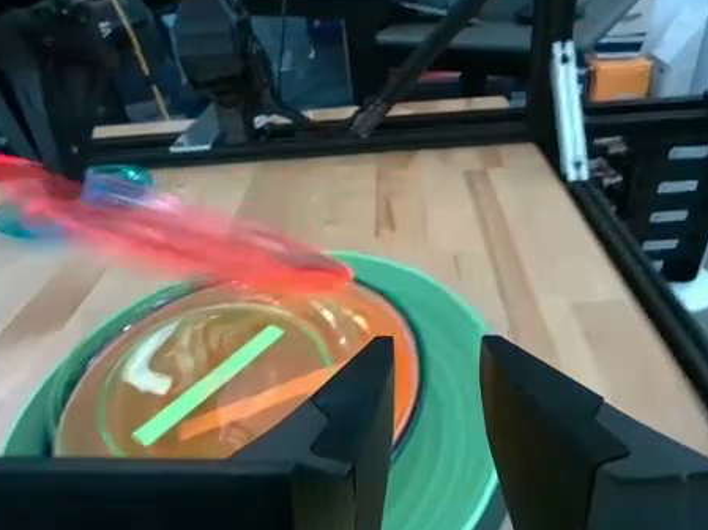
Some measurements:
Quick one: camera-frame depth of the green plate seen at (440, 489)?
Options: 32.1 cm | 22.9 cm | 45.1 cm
22.9 cm
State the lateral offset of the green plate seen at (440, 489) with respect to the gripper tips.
right by 1.3 cm
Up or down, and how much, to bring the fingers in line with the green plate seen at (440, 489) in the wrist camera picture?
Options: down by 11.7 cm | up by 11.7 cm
down by 11.7 cm
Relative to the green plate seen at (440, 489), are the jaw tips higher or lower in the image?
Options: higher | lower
higher
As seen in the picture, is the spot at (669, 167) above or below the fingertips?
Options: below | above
above
